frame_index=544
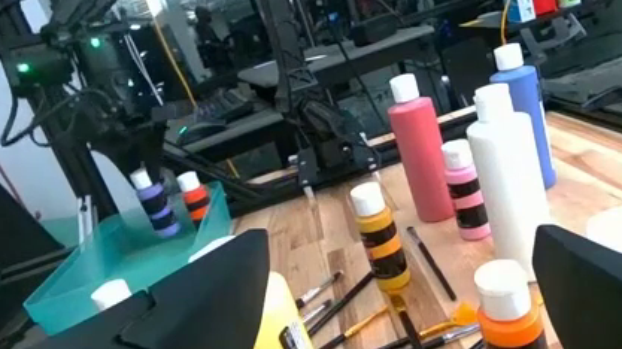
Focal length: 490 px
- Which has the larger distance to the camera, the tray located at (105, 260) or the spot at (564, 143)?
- the tray located at (105, 260)
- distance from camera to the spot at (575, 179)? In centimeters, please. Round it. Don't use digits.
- fifty-two centimetres
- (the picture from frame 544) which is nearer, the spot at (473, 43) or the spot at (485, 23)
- the spot at (485, 23)
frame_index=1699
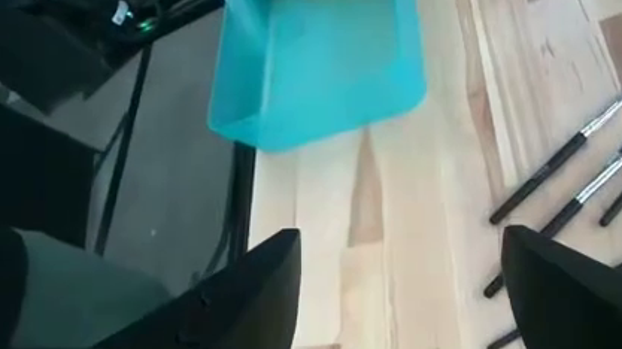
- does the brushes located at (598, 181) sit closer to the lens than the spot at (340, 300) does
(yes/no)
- yes
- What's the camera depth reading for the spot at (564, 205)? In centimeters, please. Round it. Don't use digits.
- twenty-nine centimetres
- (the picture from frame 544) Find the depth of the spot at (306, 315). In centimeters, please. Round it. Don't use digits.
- forty-five centimetres
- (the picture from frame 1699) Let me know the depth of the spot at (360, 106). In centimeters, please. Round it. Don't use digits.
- thirty-nine centimetres
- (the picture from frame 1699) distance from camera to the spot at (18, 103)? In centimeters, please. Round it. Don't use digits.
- three hundred five centimetres
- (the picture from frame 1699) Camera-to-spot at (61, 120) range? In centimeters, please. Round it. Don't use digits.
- two hundred seventy-nine centimetres
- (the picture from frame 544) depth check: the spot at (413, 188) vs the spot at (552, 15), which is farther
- the spot at (552, 15)
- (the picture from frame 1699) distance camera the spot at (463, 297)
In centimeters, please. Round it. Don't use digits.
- thirty-one centimetres
